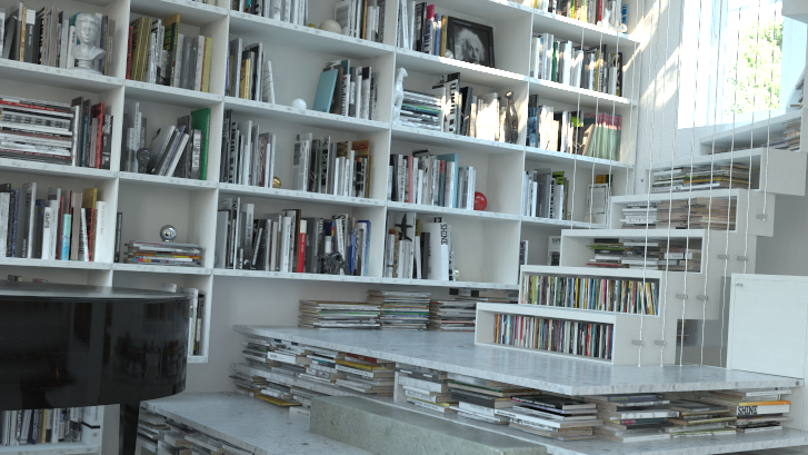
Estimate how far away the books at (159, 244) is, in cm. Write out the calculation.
Endpoints: (130, 244), (199, 248)
Real span ≈ 29.4 cm
Apparent span = √((199 - 130)² + (248 - 244)²) = 69 px
Focal length ≈ 990 px
Distance from the camera = focal length × real span / apparent span = 990 × 29.4 / 69 = 421.8 cm
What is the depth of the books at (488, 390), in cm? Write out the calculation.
Endpoints: (448, 386), (539, 393)
Real span ≈ 29.9 cm
Apparent span = √((539 - 448)² + (393 - 386)²) = 91 px
Distance from the camera = focal length × real span / apparent span = 990 × 29.9 / 91 = 325.3 cm
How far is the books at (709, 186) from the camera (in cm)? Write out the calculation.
Endpoints: (679, 188), (749, 187)
Real span ≈ 31.5 cm
Apparent span = √((749 - 679)² + (188 - 187)²) = 70 px
Distance from the camera = focal length × real span / apparent span = 990 × 31.5 / 70 = 445.5 cm
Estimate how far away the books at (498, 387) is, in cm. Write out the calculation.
Endpoints: (447, 383), (537, 392)
Real span ≈ 29.7 cm
Apparent span = √((537 - 447)² + (392 - 383)²) = 90 px
Distance from the camera = focal length × real span / apparent span = 990 × 29.7 / 90 = 326.7 cm
